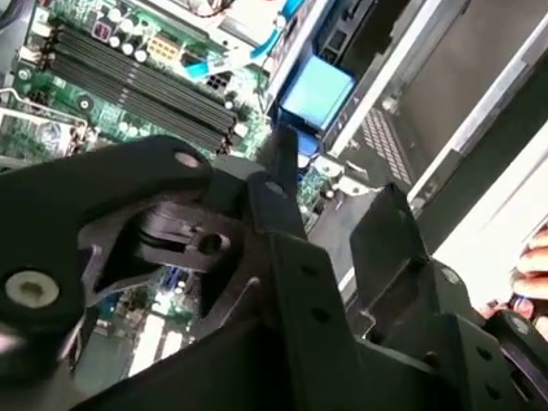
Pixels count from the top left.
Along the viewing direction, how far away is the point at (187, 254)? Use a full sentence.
The point at (187, 254) lies at roughly 10.7 cm from the camera.
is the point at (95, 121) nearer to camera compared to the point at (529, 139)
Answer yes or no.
No
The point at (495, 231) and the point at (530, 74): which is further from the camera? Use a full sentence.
Of the point at (495, 231) and the point at (530, 74), the more distant from the viewpoint is the point at (495, 231).
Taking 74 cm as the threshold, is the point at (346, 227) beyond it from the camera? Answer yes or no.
No
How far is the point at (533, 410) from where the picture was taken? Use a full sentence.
The camera's distance to the point at (533, 410) comes out to 10.1 cm.
